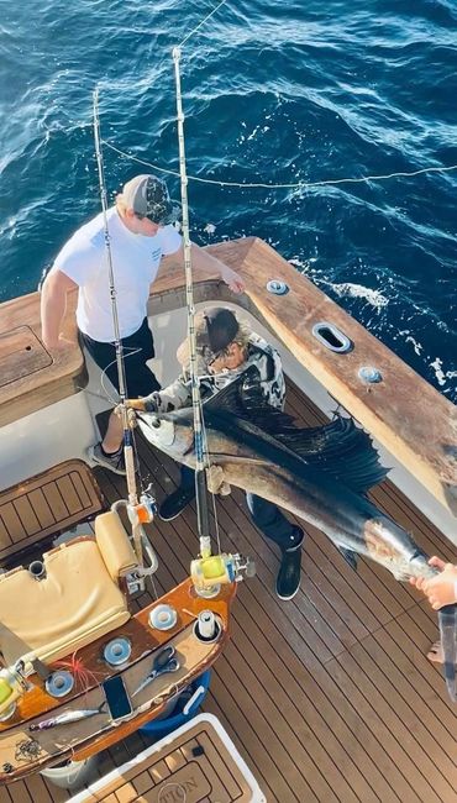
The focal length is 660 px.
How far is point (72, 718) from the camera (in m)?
2.88
